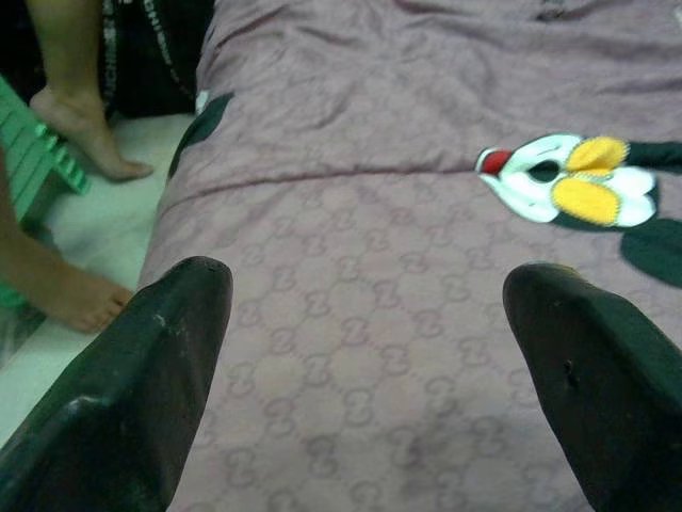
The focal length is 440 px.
Please determine how far apart the point at 222,86 and the point at 207,241 are. [millimeters]
Answer:
180 millimeters
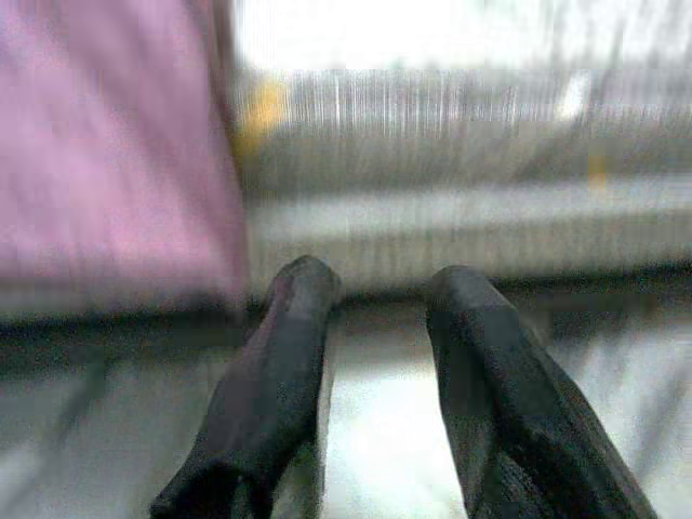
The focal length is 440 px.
Please determine how far apart the point at 430,74 and the point at 311,87 are. [millimeters]
Answer:
50 millimeters
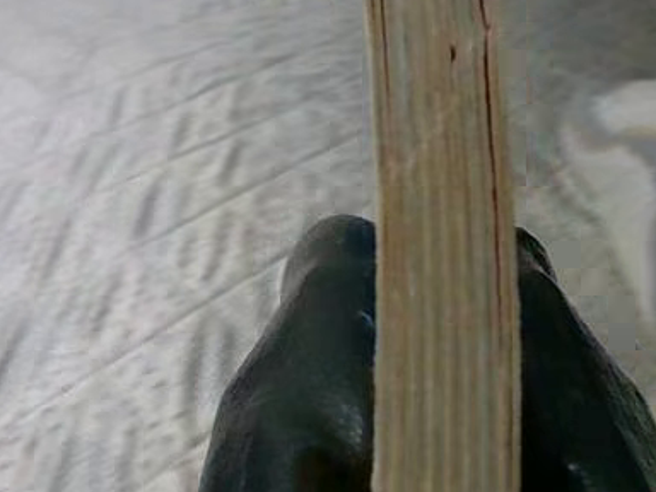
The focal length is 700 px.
Please determine how far apart the point at 579,193 and the point at 168,386 are. [millimeters]
Answer:
425 millimeters
